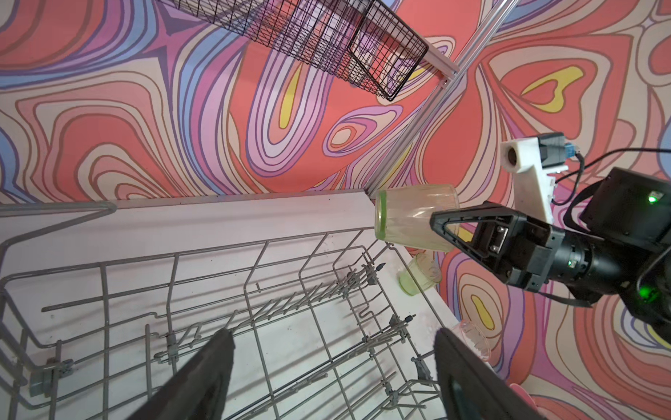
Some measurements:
Q: What is the depth value of the spot at pixel (563, 333)? Report lengths in mm. Number only.
A: 592
Q: Is the distance from the camera to the spot at pixel (614, 248) greater than the distance to the spot at pixel (271, 19)? Return a boolean.
A: false
Q: How far from the spot at pixel (614, 248) is the spot at pixel (119, 206)? Report lengths in mm. Number only.
A: 731
Q: Determine the distance from the spot at pixel (271, 19) to the spot at pixel (601, 394). Report lengths in mm. Number only.
A: 990
